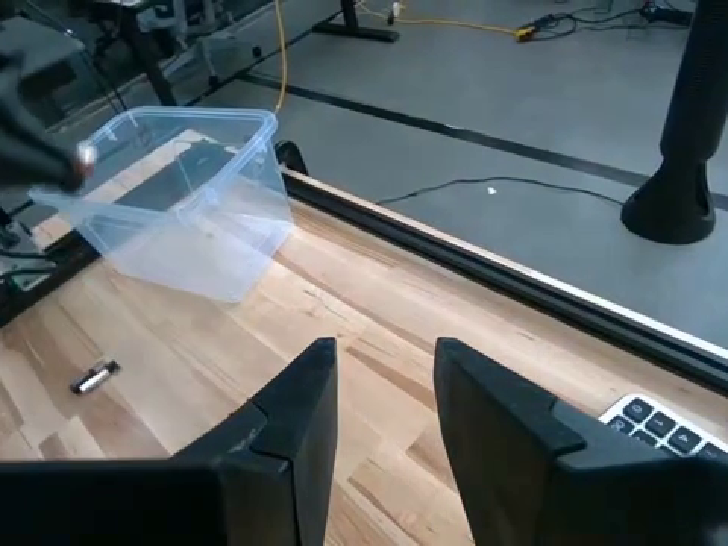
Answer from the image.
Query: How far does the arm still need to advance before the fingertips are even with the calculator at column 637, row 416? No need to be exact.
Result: 208 millimeters
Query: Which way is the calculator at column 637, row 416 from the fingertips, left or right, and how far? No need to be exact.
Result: 205 millimeters right
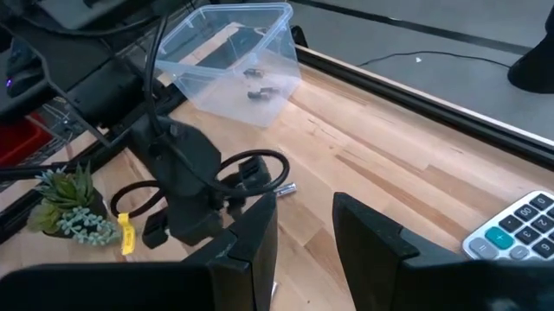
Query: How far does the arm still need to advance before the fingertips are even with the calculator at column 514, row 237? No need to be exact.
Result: 152 millimeters
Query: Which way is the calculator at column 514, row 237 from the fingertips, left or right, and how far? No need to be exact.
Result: 236 millimeters right
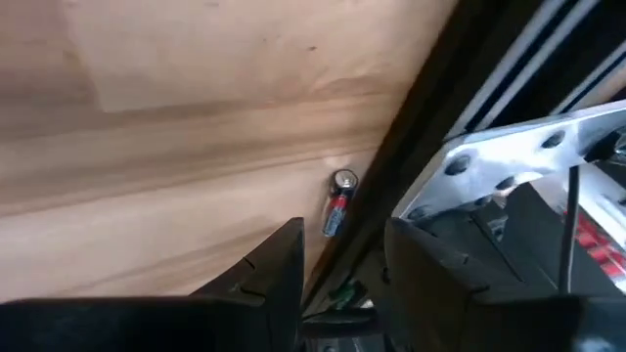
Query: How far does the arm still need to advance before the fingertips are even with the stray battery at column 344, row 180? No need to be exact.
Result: 25 millimeters
